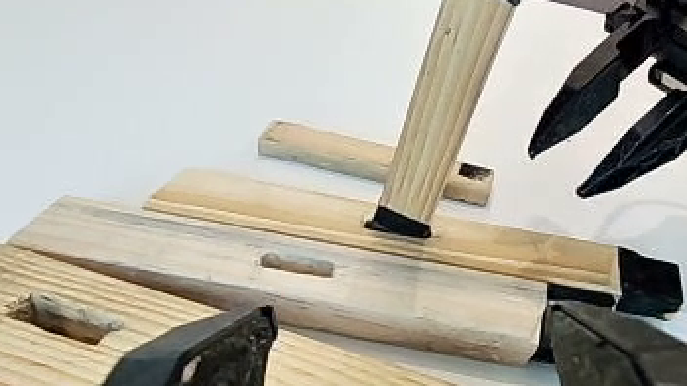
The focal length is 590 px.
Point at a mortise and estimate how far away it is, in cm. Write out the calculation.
Position in the image: (63, 318)
Opposite edges: (19, 303), (107, 332)
Apparent span = √((107 − 19)² + (332 − 303)²) = 93 px
True span ≈ 3.3 cm
Depth = focal length × true span ÷ apparent span = 590 × 3.3 ÷ 93 = 20.9 cm
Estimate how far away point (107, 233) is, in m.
0.250
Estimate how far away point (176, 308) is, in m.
0.218
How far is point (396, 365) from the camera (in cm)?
23.3
